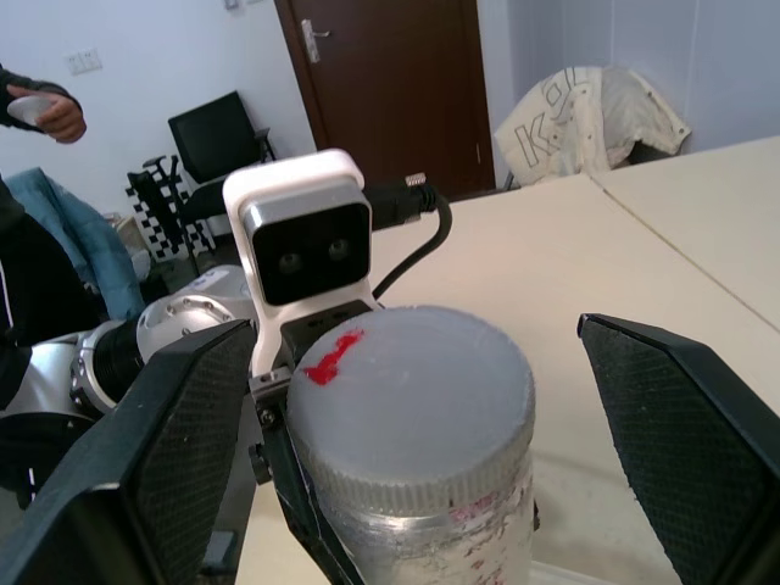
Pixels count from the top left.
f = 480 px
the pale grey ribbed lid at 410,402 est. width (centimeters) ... 4.5
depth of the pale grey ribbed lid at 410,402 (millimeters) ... 88
